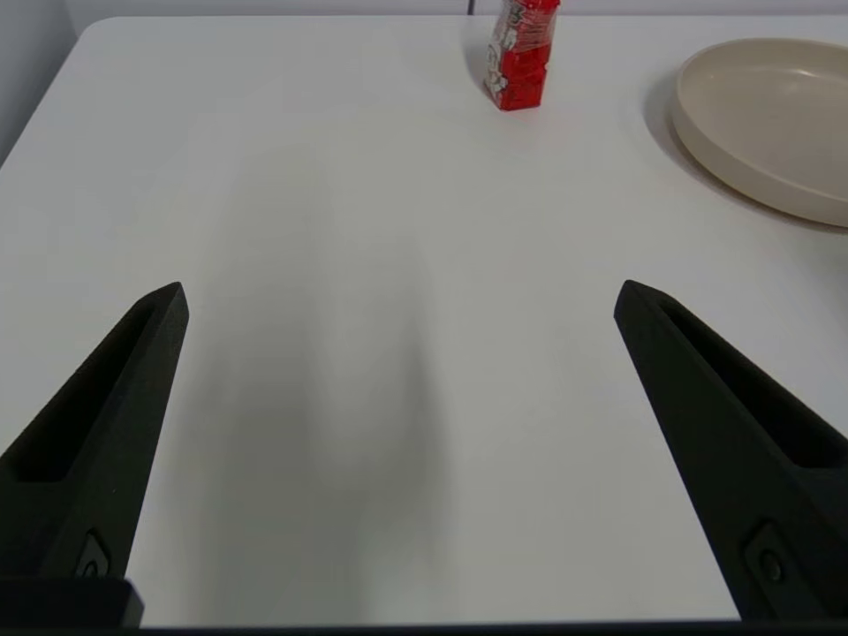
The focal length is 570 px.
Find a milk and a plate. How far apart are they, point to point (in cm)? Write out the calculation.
Milk: at (522, 56), depth ≈ 42.3 cm
Plate: at (800, 124), depth ≈ 44.6 cm
Offset across the image ≈ 23.1 cm
Depth offset = 44.6 − 42.3 = 2.3 cm
Distance = √(offset across the image² + depth offset²) = √(23.1² + 2.3²) = 23.2 cm
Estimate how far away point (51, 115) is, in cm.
45.5
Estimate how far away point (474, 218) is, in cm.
38.0
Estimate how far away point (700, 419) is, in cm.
9.5
